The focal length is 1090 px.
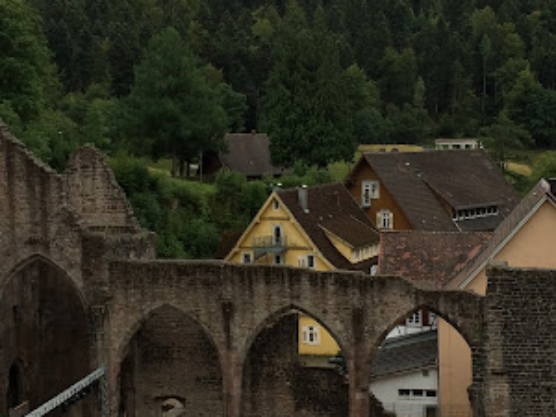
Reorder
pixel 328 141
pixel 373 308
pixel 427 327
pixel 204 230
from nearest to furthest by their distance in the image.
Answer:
pixel 373 308 → pixel 427 327 → pixel 204 230 → pixel 328 141

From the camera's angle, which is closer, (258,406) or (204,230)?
(258,406)

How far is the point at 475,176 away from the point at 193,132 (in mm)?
18292

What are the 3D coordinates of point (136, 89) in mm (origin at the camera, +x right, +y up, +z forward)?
(-8331, 6968, 63923)

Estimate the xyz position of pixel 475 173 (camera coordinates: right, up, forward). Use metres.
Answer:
(12.55, 2.24, 69.16)

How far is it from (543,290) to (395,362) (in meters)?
10.9

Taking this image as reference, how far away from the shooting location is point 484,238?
1457 inches

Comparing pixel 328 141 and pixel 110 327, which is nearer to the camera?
pixel 110 327

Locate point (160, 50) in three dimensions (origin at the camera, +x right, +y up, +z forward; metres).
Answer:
(-6.85, 9.17, 63.34)

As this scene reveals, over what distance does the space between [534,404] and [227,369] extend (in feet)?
28.0

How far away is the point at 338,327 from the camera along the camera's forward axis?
29021mm

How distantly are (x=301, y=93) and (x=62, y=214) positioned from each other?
44.4 meters

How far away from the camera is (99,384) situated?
30876mm

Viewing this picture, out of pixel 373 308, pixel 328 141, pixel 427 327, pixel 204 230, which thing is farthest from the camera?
pixel 328 141

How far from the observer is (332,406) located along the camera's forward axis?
31.3 m

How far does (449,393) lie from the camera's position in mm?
34016

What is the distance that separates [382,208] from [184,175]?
13036 mm

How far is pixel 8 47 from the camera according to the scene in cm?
4910

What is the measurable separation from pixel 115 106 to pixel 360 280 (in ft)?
133

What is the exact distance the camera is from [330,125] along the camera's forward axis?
7441 centimetres

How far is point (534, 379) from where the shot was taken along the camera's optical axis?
26.3 m

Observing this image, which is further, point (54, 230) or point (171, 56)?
point (171, 56)

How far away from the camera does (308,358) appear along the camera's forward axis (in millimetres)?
43539
